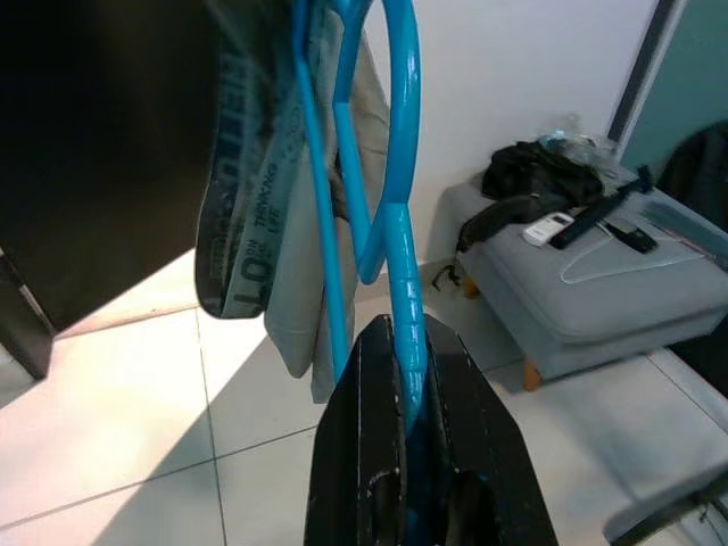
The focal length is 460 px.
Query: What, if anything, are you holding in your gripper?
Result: I'm holding a blue hanger with fabric hanging from it.
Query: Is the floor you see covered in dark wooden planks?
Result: No, the floor is covered in large, pale tiles.
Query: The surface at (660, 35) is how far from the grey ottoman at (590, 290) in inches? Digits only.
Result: 27.2
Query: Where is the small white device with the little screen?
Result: On the grey ottoman
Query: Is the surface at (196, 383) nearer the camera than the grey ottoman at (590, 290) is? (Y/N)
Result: N.
